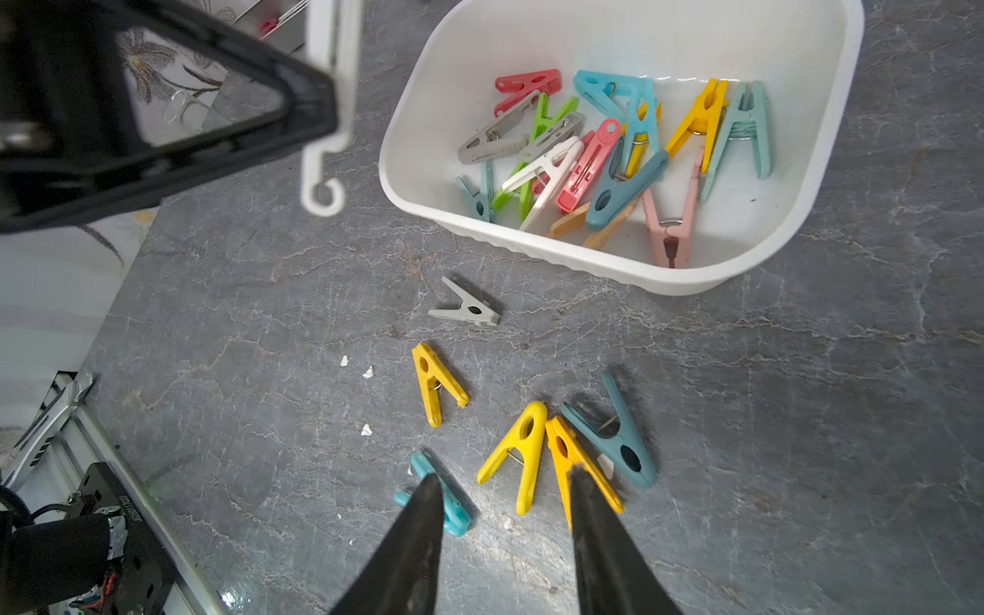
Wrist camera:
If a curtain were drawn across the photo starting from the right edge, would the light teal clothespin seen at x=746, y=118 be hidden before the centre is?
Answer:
Yes.
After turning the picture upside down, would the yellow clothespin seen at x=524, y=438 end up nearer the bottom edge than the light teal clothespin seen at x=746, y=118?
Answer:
No.
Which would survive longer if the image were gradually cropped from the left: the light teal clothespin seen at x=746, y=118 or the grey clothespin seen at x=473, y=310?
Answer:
The light teal clothespin.
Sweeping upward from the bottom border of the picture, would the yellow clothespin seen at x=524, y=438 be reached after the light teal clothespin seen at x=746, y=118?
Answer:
No.
